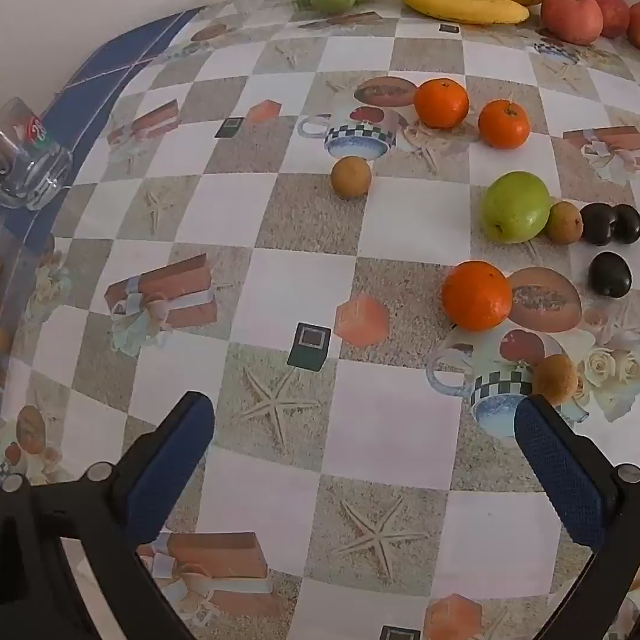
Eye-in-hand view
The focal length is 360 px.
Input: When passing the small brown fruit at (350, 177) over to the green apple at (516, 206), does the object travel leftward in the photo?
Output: no
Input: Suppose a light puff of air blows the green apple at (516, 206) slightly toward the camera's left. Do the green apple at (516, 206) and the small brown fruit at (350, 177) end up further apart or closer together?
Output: closer together
